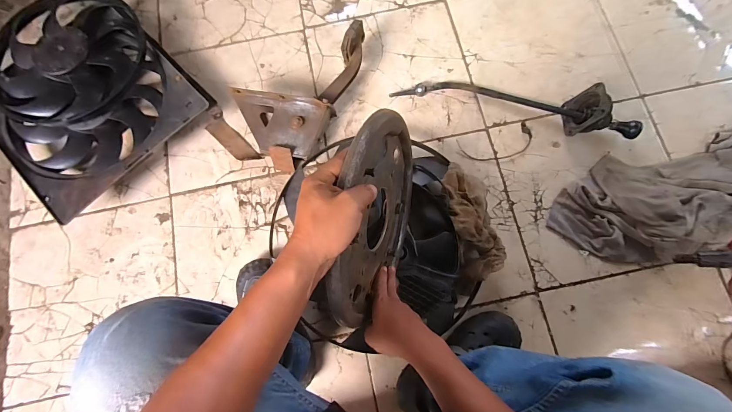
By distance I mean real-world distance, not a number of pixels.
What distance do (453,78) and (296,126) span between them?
421 millimetres

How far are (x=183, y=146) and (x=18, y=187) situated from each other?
0.401m

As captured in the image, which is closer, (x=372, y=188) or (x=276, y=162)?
(x=372, y=188)

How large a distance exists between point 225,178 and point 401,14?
63.7 cm

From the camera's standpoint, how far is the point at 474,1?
86.9 centimetres

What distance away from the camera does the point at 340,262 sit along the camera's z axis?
1.120 feet

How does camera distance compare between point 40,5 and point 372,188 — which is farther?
point 40,5

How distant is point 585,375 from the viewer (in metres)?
0.372

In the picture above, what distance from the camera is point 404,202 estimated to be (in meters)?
0.579

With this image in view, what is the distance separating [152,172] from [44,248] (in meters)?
0.296

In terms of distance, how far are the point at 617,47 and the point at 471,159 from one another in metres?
0.483

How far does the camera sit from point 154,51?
79.6cm

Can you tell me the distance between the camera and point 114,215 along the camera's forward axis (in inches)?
30.50

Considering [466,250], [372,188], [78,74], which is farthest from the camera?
[78,74]

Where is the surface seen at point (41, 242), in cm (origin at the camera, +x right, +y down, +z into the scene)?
(-77.2, 8.6, 76.5)

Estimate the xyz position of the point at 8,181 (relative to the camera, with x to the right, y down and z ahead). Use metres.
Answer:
(-0.876, -0.059, 0.790)

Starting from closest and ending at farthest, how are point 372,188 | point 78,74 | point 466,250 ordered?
point 372,188 → point 466,250 → point 78,74

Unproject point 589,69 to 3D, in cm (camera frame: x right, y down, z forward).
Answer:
(57.0, -34.9, 82.1)

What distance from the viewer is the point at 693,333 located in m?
0.657

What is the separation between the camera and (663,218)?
682 mm

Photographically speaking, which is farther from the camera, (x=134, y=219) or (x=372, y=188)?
(x=134, y=219)

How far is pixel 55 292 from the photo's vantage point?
727 millimetres

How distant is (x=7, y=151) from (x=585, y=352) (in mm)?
1364
